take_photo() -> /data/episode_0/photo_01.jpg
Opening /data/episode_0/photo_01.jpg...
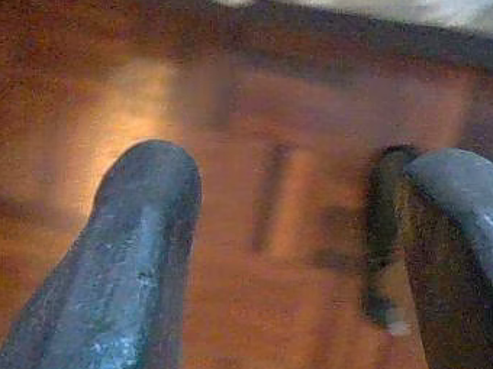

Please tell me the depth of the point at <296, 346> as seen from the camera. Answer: 0.667 m
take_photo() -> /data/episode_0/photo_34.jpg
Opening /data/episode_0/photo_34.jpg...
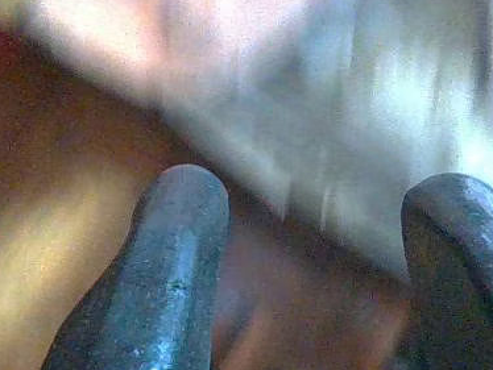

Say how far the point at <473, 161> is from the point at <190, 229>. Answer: 0.260 m
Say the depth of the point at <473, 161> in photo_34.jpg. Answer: 0.298 m
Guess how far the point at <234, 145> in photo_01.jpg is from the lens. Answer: 0.640 m
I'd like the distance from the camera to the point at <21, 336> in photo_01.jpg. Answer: 0.062 m
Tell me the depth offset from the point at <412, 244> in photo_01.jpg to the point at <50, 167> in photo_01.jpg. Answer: 0.555 m
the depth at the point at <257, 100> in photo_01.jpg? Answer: 0.629 m
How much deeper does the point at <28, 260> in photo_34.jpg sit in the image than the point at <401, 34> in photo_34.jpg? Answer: 0.480 m
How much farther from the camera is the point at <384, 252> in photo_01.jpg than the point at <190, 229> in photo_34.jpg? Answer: 0.554 m
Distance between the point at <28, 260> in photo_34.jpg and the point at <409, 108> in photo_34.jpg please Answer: 0.622 m
